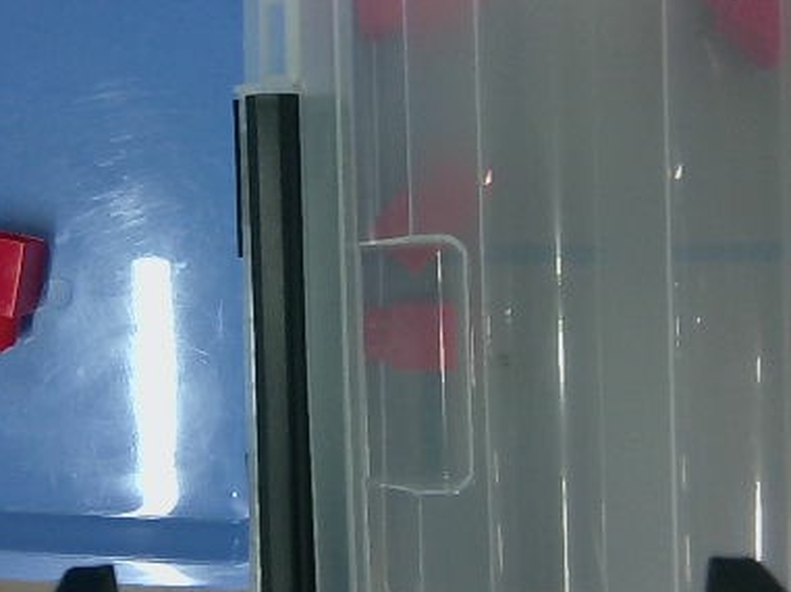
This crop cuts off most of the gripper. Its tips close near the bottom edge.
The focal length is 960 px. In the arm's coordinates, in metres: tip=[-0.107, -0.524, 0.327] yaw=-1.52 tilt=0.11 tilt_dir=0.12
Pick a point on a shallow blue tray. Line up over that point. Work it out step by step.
Shallow blue tray: at (5, 57)
Spot straight below the gripper: (367, 346)
Error right in the image: about -0.179 m
Error up in the image: about 0.150 m
Image right, in the arm's axes = (cos(yaw), sin(yaw)) = (cos(-1.52), sin(-1.52)) = (0.051, -0.999)
Image up, in the arm's axes = (-sin(yaw), cos(yaw)) = (0.999, 0.051)
Move = error right * image right + error up * image up = -0.179 * (0.051, -0.999) + 0.150 * (0.999, 0.051) = (0.141, 0.186) m
Goal = tip + move = (-0.107, -0.524) + (0.141, 0.186) = (0.034, -0.338) m
Distance to move = sqrt(0.141^2 + 0.186^2) = 0.233 m
Lined up to begin with (within 0.02 m)? 0.233 >= 0.02, so no
